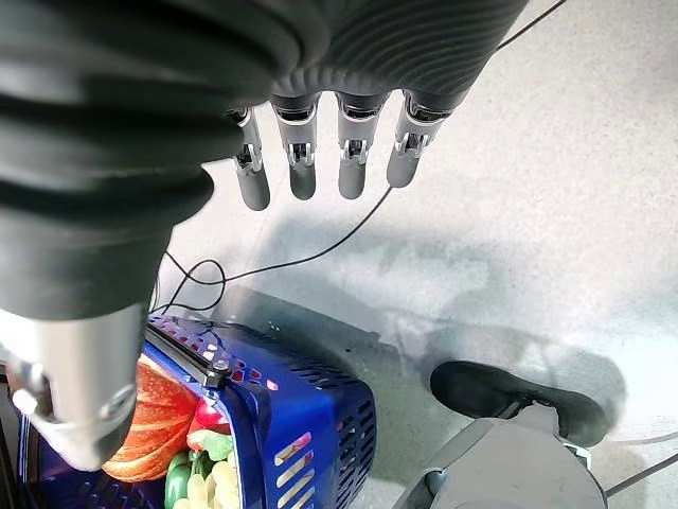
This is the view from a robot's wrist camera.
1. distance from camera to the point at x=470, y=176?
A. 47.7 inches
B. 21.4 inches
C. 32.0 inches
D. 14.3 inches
B. 21.4 inches
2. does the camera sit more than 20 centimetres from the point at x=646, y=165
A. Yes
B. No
A. Yes
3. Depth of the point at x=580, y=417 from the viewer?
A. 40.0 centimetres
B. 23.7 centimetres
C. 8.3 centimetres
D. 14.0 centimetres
A. 40.0 centimetres
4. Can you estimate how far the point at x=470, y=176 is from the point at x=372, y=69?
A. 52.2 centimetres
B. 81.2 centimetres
A. 52.2 centimetres
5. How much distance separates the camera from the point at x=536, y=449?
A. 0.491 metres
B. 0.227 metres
B. 0.227 metres
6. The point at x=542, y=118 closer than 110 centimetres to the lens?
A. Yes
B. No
A. Yes
